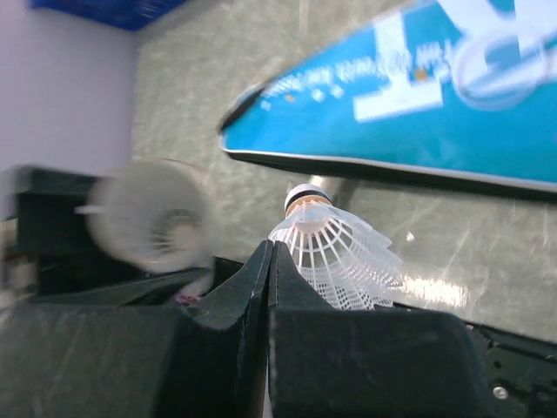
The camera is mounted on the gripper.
**Question:** How far off is point column 238, row 201 from whoever took this picture? A rough figure will do.
**Answer:** around 54 centimeters

**Question:** How far off is point column 535, row 214 from whoever took this picture? A rough figure will do.
**Answer:** around 29 centimeters

**Question:** How far off is point column 265, row 192 from whoever took this picture? A rough figure will do.
**Answer:** around 51 centimeters

**Question:** How far off is point column 512, row 266 from whoever took this picture? A rough figure will do.
**Answer:** around 30 centimeters

**Question:** How far off is point column 88, row 83 from whoever took this picture? A rough figure will do.
**Answer:** around 76 centimeters

**Question:** How far off is point column 499, row 311 from whoever took this picture? A rough figure will do.
**Answer:** around 31 centimeters

**Question:** Depth of point column 51, row 237 from the viewer? A rough figure will do.
**Answer:** around 24 centimeters

